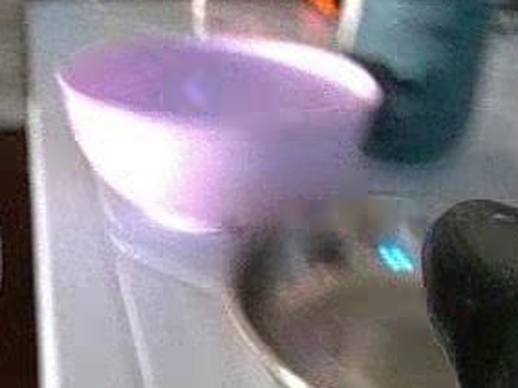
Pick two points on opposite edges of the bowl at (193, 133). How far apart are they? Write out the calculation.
Real size ~ 12.4 cm
Endpoints: (78, 142), (368, 121)
Size in the image = sqrt((368 - 78)**2 + (142 - 121)**2) = 291 px
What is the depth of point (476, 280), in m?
0.086
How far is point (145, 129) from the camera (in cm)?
29.0
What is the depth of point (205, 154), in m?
0.288
